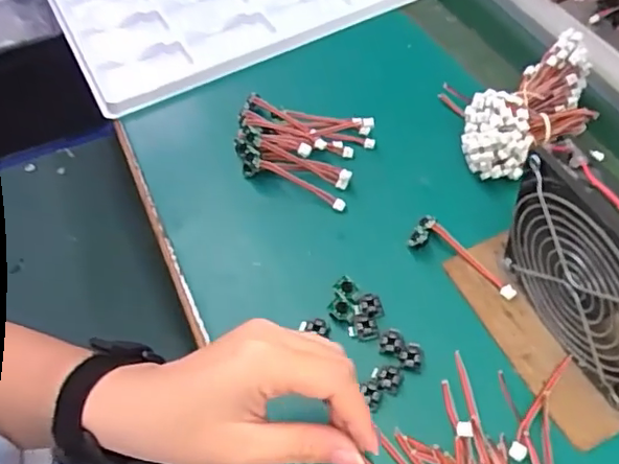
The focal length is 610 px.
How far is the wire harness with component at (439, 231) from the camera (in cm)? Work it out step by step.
Opposite edges: (410, 235), (517, 292)
True span ≈ 8.5 cm
Span in pixels = √((517 - 410)² + (292 - 235)²) = 121 px
Depth = focal length × true span / span in pixels = 610 × 8.5 / 121 = 42.9 cm
